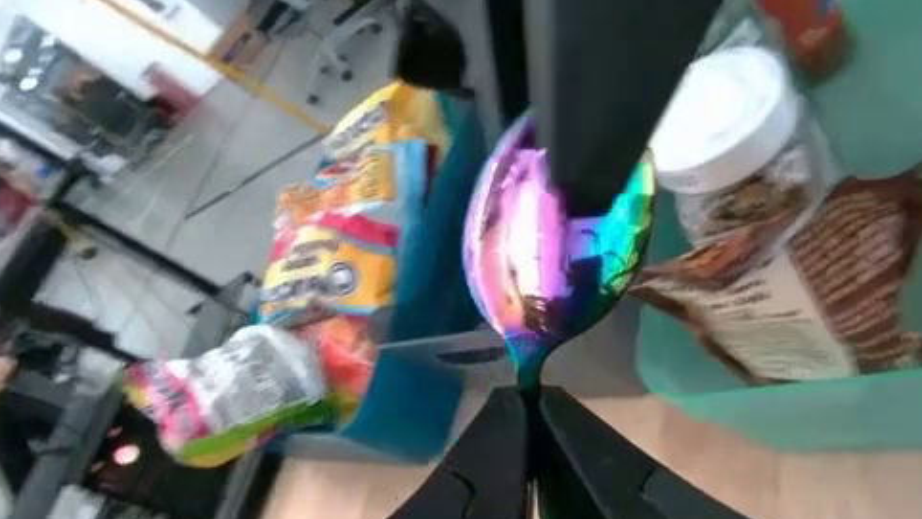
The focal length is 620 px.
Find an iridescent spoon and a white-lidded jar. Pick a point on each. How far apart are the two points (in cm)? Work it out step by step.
Iridescent spoon: at (549, 263), depth ≈ 9.4 cm
White-lidded jar: at (741, 152), depth ≈ 16.5 cm
Difference across the image ≈ 7.0 cm
Depth difference = 16.5 - 9.4 = 7.1 cm
Total distance = sqrt(difference across the image^2 + depth difference^2) = sqrt(7.0^2 + 7.1^2) = 10.0 cm
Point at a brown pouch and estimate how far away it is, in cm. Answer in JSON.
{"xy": [792, 318], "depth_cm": 15.1}
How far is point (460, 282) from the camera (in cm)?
36.3
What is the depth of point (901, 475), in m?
0.192
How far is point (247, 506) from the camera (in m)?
0.440
